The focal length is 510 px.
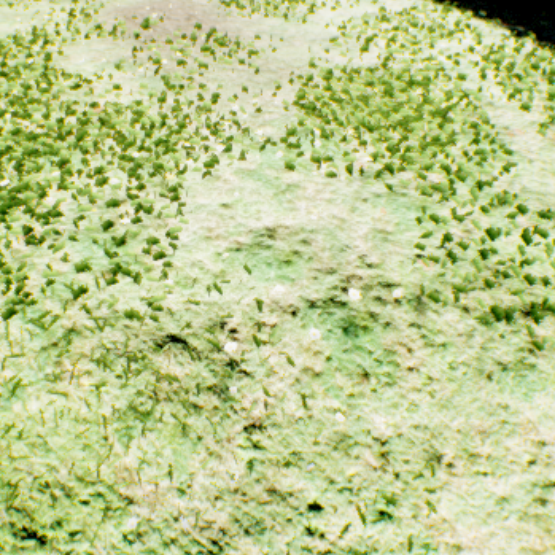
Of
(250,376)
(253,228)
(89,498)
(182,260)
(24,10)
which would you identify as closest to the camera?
(89,498)

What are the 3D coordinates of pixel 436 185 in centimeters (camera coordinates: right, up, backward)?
(134, 81, -448)

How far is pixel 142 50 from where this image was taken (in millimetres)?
6599

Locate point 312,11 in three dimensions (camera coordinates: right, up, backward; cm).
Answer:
(54, 426, -789)

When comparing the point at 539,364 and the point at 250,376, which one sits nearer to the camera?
the point at 250,376

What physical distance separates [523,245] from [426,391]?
1.74 m

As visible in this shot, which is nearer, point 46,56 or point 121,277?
point 121,277

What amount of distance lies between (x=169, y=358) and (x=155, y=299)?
41 cm

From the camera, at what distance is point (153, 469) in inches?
124

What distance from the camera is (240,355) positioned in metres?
3.51

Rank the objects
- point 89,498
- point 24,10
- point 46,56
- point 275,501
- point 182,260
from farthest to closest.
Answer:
point 24,10, point 46,56, point 182,260, point 275,501, point 89,498

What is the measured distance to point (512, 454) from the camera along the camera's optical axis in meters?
3.80

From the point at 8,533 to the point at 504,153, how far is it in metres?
5.13

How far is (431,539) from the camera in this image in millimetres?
3370

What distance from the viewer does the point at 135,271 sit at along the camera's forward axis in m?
3.73

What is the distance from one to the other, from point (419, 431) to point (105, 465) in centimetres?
208

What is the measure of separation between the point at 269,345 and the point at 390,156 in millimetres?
2413

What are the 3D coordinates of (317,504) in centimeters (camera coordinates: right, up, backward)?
(22, -140, -336)

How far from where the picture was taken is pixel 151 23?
7.32 metres

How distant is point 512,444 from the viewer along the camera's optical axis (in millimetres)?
3853

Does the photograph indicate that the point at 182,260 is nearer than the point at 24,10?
Yes

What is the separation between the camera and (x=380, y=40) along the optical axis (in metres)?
7.15

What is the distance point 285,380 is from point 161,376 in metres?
0.84
